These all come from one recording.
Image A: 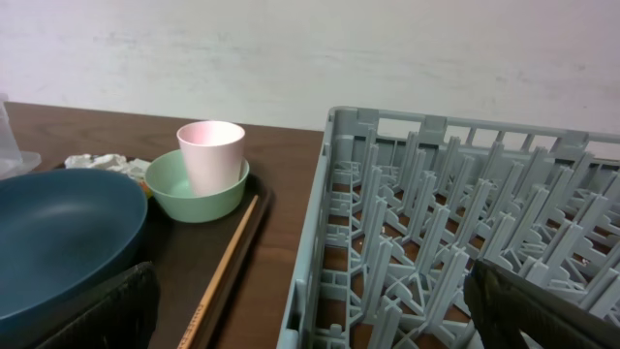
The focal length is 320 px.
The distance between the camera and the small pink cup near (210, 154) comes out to 34 cm.
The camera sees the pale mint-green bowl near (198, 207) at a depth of 34 cm.
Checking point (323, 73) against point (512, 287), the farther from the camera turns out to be point (323, 73).
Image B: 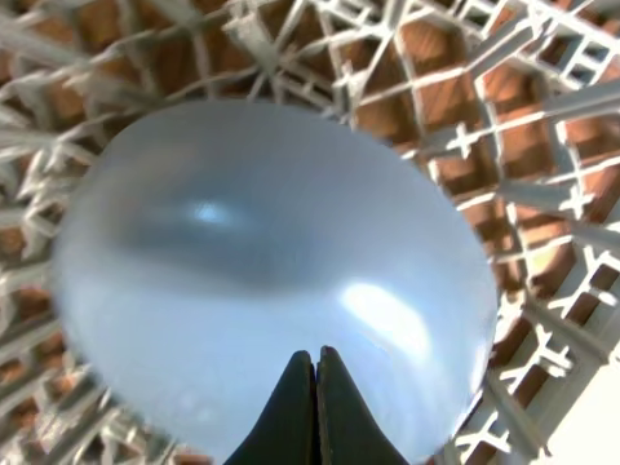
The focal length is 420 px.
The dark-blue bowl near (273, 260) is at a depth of 13 cm.
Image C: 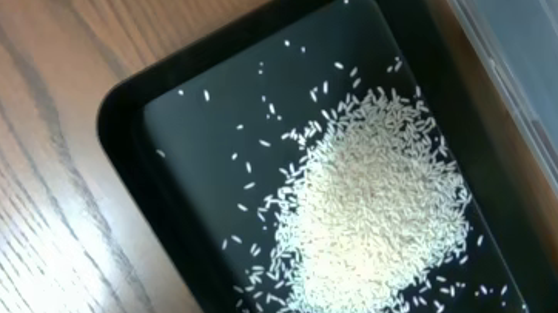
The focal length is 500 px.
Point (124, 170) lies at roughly 28 cm from the camera.
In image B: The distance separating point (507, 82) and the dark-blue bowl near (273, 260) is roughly 20 cm.
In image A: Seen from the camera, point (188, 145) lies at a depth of 33 cm.
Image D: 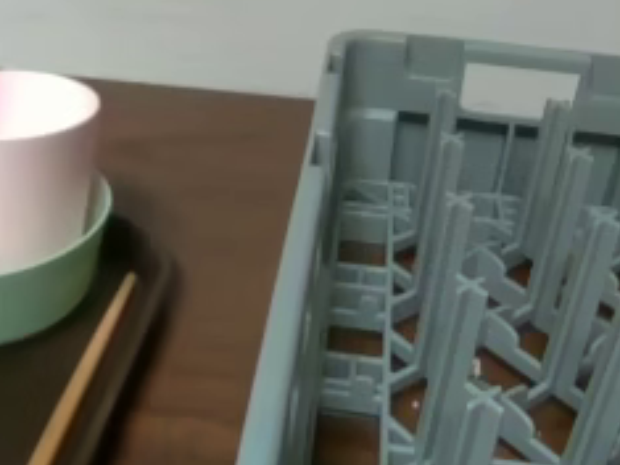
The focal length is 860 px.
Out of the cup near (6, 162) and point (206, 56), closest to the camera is the cup near (6, 162).
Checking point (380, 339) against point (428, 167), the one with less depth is point (380, 339).
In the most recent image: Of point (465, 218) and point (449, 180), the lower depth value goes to point (465, 218).
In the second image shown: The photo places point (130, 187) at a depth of 15 cm.
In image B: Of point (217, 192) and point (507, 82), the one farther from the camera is point (507, 82).
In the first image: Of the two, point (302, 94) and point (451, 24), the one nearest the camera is point (451, 24).
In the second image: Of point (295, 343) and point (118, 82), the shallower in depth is point (295, 343).
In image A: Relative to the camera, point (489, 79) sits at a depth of 53 cm.
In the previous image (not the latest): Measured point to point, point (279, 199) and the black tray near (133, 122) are 10 cm apart.
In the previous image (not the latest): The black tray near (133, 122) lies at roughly 30 cm from the camera.
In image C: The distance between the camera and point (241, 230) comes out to 31 cm.
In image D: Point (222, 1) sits 58 cm from the camera.
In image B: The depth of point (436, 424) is 16 cm.
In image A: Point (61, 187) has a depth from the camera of 34 cm.
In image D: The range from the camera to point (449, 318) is 29 cm.
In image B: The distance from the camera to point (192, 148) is 14 cm.
